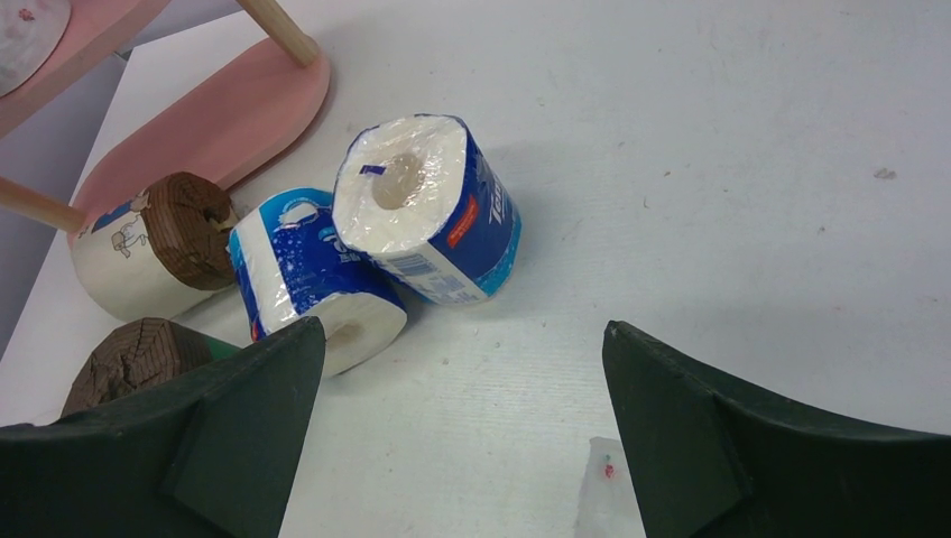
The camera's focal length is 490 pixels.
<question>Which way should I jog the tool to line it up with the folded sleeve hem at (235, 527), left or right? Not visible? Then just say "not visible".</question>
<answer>not visible</answer>
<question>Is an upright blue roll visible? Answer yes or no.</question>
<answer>yes</answer>
